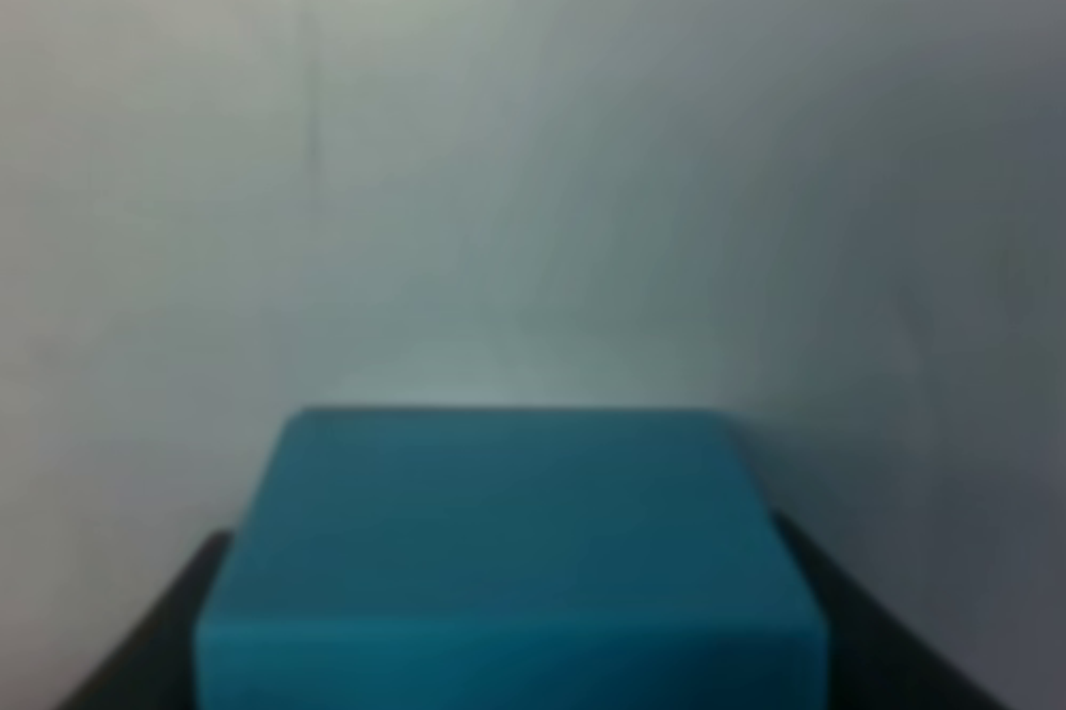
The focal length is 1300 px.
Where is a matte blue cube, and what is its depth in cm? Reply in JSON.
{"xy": [455, 591], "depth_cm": 8.9}
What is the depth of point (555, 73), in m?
0.110
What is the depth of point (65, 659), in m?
0.111
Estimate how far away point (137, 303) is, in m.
0.117
